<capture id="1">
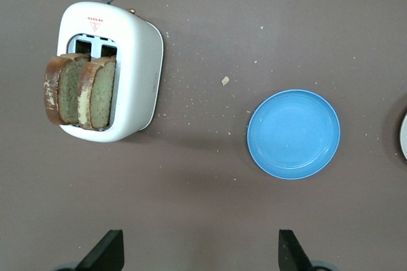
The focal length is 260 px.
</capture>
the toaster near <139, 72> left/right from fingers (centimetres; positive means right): -12.3
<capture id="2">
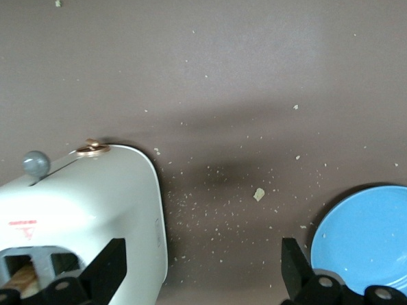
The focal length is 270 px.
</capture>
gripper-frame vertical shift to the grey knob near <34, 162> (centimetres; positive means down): -4.0
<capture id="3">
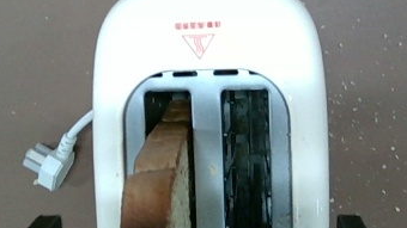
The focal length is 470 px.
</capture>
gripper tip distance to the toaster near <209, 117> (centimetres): 9.0
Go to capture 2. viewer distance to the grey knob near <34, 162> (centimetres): 22.8
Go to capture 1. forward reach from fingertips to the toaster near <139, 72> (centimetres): 28.8
